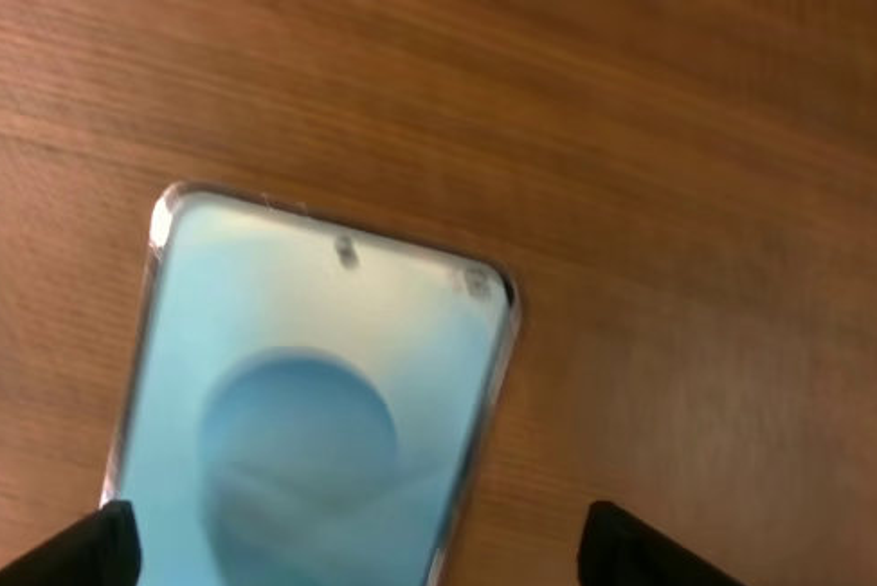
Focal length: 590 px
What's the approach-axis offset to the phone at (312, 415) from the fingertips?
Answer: 3.4 centimetres from the fingertips.
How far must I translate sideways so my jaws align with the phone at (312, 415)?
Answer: Something like 1.1 centimetres left.
